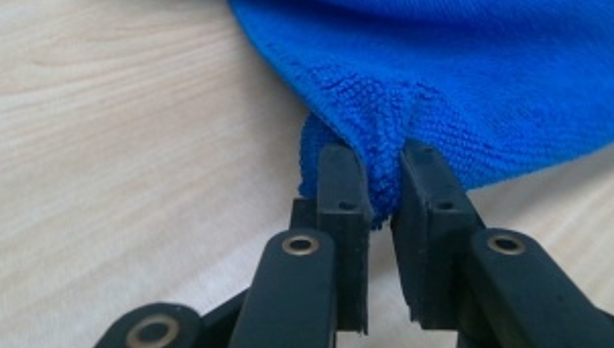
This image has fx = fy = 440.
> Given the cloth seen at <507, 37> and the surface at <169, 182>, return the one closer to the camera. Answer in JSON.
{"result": "surface at <169, 182>"}
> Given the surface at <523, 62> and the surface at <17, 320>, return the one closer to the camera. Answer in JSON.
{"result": "surface at <17, 320>"}
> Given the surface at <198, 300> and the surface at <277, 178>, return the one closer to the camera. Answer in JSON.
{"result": "surface at <198, 300>"}
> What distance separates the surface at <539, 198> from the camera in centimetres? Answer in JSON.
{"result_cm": 14.7}
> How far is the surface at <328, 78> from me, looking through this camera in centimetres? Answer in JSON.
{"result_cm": 13.0}
